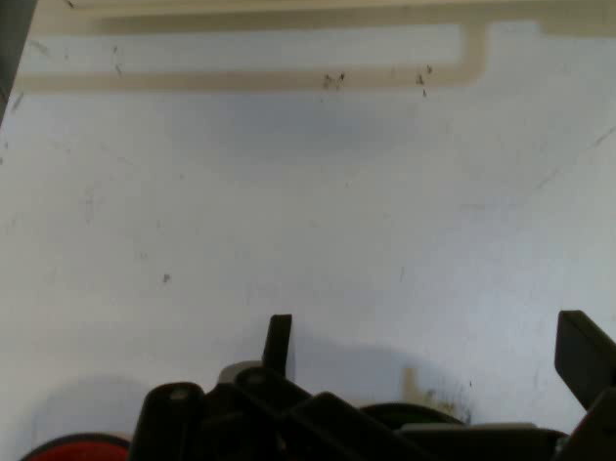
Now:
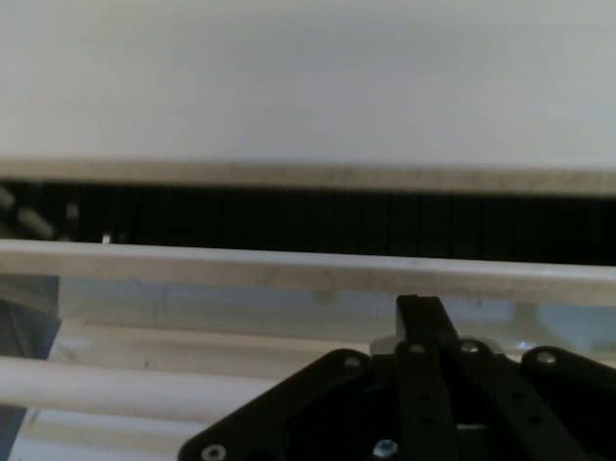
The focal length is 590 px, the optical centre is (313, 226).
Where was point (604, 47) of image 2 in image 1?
out of view
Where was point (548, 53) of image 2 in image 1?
out of view
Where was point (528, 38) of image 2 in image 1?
out of view
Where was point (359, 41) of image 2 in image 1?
out of view
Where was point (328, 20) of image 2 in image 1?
out of view
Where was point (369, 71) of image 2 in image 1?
out of view
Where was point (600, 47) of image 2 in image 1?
out of view
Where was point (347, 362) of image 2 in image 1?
on the gripper
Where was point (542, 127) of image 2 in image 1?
out of view
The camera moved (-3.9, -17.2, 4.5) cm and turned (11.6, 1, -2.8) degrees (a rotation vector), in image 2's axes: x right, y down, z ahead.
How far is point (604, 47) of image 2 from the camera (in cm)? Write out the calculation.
Match in image 1: out of view, so can't triangulate
Estimated depth ≈ 20.0 cm
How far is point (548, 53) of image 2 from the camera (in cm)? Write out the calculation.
Match in image 1: out of view, so can't triangulate
Estimated depth ≈ 20.2 cm
